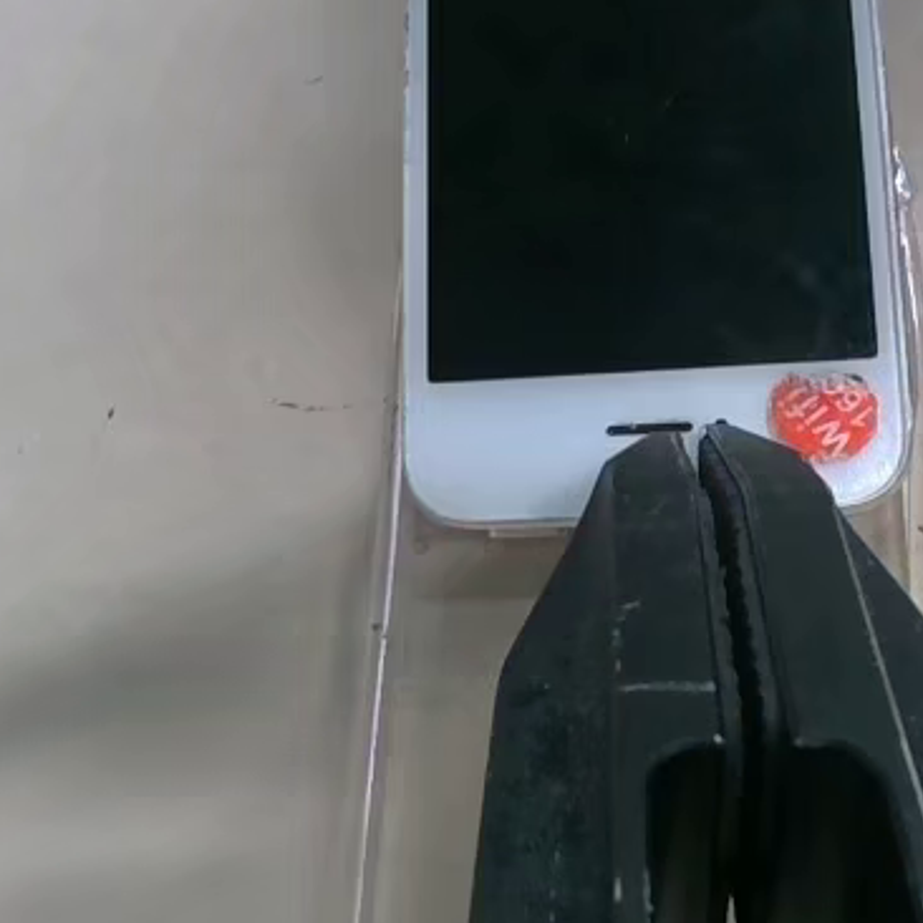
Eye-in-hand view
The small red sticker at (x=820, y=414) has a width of 0.4 inches.
